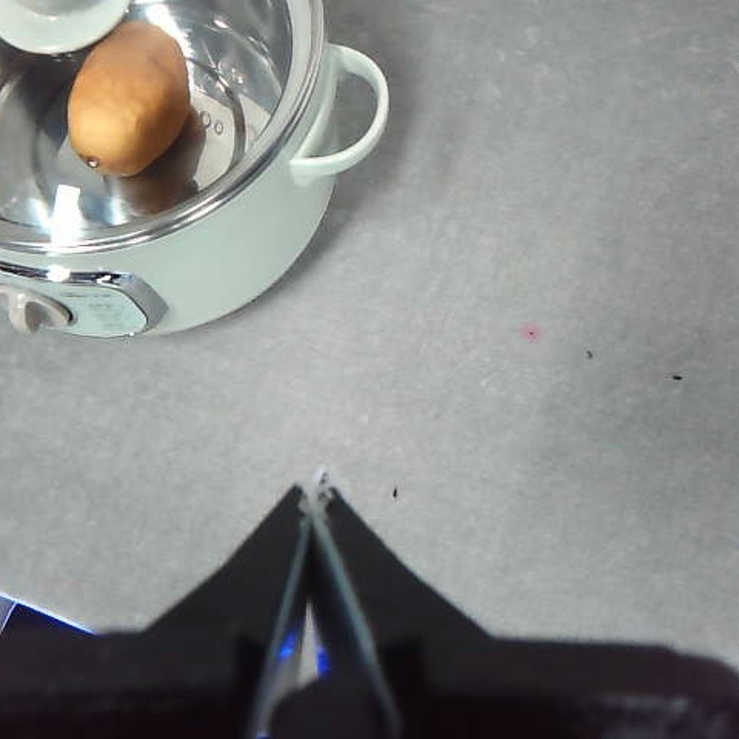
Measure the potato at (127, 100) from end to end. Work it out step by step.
True span ≈ 8.3 cm
Edges: (76, 152), (179, 50)
Apparent span = √((179 − 76)² + (152 − 50)²) = 145 px
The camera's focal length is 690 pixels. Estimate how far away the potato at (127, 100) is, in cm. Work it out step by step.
Depth = focal length × true span ÷ apparent span = 690 × 8.3 ÷ 145 = 39.5 cm
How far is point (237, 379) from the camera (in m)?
0.440
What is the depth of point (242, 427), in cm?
43.1
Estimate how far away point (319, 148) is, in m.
0.358
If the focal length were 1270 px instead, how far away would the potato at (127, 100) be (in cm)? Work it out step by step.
Depth = focal length × true span ÷ apparent span = 1270 × 8.3 ÷ 145 = 72.7 cm
